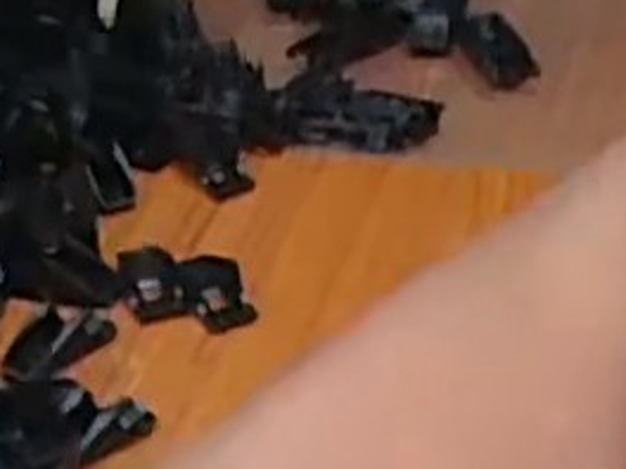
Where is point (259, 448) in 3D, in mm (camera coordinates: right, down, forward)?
(-11, 45, 306)

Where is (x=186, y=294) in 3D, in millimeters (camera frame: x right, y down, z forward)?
(-46, 22, 518)

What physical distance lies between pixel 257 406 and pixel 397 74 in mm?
368

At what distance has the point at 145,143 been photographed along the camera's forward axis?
60.9 centimetres

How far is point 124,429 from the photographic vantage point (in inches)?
17.81

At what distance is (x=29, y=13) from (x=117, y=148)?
0.14 metres

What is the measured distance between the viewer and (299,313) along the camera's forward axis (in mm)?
510

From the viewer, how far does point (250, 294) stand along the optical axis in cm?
51.5

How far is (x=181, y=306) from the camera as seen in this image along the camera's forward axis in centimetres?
51.3

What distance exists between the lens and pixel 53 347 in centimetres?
49.4

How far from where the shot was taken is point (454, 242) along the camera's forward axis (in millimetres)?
569

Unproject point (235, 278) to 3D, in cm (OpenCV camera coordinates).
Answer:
(-2.8, 1.6, 52.4)

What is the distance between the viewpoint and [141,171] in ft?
1.93

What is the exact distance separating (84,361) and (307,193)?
129 millimetres

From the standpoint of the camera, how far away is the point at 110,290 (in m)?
0.53

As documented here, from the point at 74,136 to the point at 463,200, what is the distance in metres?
0.16
